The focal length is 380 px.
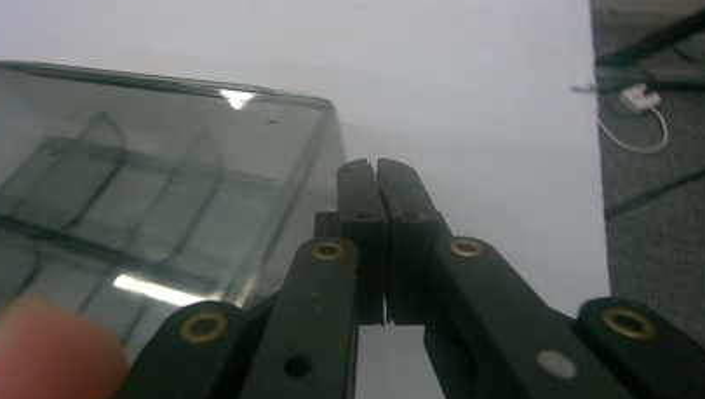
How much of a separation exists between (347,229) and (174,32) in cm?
24.7

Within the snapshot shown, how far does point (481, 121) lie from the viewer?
174mm

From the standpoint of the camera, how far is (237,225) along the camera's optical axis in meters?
0.16

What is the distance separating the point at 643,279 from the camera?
2.686 feet

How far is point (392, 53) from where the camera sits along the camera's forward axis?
0.21m

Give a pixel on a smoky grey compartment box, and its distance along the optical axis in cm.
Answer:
(134,187), 18.2 cm

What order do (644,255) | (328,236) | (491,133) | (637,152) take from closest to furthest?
(328,236)
(491,133)
(644,255)
(637,152)

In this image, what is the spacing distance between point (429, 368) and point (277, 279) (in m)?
0.06

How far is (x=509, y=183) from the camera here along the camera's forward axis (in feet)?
0.51

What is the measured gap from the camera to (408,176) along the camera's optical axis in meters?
0.10

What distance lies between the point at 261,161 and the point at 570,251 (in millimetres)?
134

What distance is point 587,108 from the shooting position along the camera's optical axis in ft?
0.56

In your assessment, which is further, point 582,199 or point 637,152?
point 637,152

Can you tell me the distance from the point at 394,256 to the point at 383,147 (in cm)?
10.0

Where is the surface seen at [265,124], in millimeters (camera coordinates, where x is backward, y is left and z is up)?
(-193, 45, 39)

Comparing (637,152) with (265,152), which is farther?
(637,152)

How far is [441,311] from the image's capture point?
7.3 centimetres

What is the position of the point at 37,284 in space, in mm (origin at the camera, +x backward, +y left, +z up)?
(-158, 134, -36)
